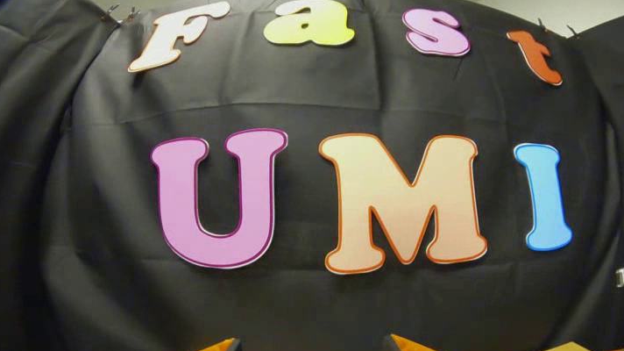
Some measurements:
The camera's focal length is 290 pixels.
Q: Please compute the straight-line distance between the surface at (360,325) and the surface at (280,98). Give it in millimeters. No need to be exact. Just the number.
A: 560
Q: Need to know the nearer one: the surface at (259,108) or the surface at (360,325).
A: surface at (360,325)
Q: farther from camera: the surface at (169,247) or the surface at (280,98)?
A: surface at (280,98)
Q: Work out how far the surface at (218,289) is from the camera's viewpoint. Give it in millimeters. No need to be exact. Just the number.
A: 493
Q: What depth does the camera see the surface at (244,85) at, in millimeters? No need to be exact. Just the number.
A: 617
Q: How far does the surface at (255,63) lie from the point of view of this shot, in millimeters? No need to be exact. Just the number.
A: 641
Q: how far is the surface at (259,108) from the surface at (244,85) in real life
Give it in millimeters. No need to be exact. Just the number.
A: 92
